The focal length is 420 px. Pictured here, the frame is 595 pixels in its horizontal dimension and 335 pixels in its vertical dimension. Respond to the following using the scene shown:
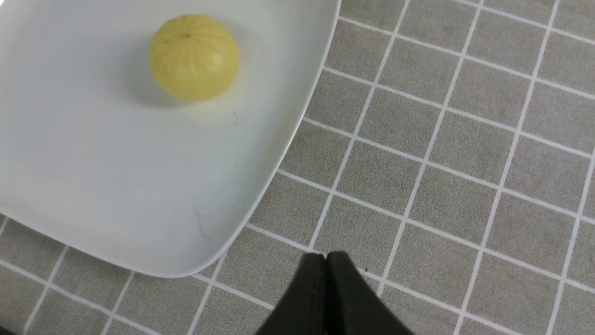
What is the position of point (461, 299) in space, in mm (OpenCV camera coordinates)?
(91, 73, 248)

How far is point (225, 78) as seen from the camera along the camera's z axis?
26.1cm

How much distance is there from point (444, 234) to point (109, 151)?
0.728 feet

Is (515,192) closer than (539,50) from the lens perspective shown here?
Yes

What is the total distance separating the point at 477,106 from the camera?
278 millimetres

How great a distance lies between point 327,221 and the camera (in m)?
0.27

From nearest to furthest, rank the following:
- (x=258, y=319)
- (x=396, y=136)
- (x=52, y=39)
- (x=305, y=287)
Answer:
(x=305, y=287) < (x=258, y=319) < (x=396, y=136) < (x=52, y=39)

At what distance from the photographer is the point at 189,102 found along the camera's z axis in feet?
0.93

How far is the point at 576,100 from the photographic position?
10.79 inches

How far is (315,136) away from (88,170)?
5.93 inches

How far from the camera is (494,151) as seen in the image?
26.9cm

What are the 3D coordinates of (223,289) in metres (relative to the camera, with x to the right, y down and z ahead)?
(-0.051, 0.069, 0.258)

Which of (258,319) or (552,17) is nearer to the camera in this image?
(258,319)

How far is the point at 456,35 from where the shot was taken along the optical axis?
292 millimetres

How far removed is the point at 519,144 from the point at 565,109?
3.9 centimetres

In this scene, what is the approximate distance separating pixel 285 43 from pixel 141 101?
0.10 meters

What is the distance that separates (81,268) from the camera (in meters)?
0.27

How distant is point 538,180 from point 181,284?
230 millimetres

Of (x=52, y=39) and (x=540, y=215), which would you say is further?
(x=52, y=39)

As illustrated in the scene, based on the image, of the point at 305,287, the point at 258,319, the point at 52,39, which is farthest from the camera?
the point at 52,39

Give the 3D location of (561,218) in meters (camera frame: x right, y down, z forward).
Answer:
(0.154, 0.026, 0.256)

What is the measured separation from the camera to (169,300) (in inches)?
10.16
